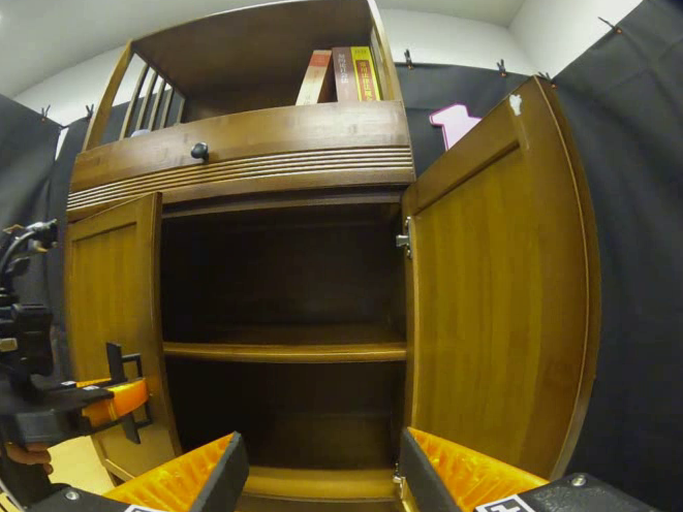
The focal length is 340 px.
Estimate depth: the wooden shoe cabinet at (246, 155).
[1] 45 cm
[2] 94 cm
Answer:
1
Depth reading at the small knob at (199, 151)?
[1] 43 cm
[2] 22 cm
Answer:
1
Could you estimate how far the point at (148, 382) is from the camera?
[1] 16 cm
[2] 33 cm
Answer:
2
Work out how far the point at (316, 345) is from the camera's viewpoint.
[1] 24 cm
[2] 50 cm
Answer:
2
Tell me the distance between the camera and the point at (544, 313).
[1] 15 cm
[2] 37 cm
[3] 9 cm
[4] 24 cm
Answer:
1
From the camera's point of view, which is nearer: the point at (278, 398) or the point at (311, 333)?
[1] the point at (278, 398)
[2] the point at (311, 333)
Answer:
2
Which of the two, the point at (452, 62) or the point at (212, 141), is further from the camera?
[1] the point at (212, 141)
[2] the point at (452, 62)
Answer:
2
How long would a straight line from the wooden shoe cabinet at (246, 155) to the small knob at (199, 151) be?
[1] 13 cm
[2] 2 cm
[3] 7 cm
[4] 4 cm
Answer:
3
